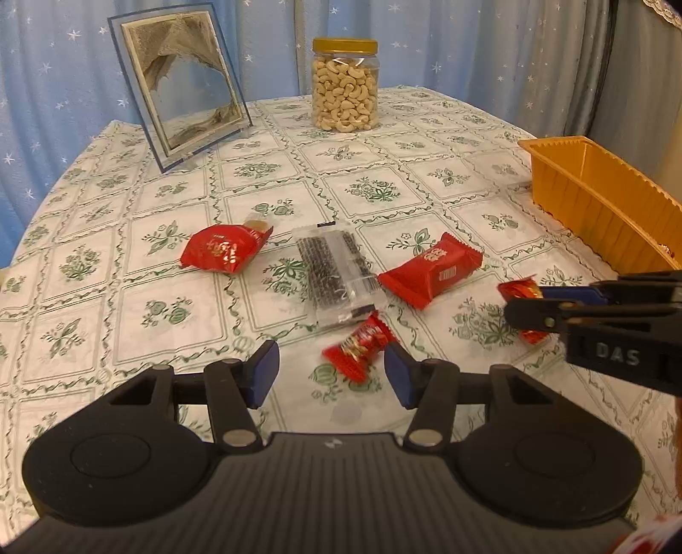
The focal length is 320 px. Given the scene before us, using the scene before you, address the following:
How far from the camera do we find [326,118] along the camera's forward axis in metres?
0.419

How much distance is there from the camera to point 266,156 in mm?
361

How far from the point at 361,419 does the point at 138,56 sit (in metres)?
0.414

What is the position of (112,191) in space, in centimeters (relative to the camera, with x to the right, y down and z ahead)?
(-27.5, -9.8, 32.1)

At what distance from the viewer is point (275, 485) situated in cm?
4.7

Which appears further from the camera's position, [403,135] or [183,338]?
[403,135]

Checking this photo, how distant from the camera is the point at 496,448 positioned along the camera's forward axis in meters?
0.052

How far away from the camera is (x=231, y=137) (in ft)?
1.355

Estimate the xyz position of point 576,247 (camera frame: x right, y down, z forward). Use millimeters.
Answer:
(244, -22, 250)

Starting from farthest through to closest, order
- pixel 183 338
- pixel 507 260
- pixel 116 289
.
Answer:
pixel 507 260 → pixel 116 289 → pixel 183 338

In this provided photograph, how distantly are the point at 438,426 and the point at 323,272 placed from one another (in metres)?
0.145

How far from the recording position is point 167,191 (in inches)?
12.13

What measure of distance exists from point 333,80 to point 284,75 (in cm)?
28.0

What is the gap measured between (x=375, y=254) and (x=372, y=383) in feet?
0.350

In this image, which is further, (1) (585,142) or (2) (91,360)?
(1) (585,142)

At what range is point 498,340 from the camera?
0.183m

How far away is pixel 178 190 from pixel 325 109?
0.233 meters

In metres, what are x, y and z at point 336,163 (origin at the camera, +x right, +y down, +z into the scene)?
(0.004, -0.119, 0.345)

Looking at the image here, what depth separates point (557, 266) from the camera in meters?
0.231

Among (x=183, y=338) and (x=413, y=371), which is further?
(x=183, y=338)

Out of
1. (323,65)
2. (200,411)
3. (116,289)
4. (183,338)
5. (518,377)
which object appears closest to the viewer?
(518,377)

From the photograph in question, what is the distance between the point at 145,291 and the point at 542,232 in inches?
14.10

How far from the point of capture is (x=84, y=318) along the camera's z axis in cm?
19.0
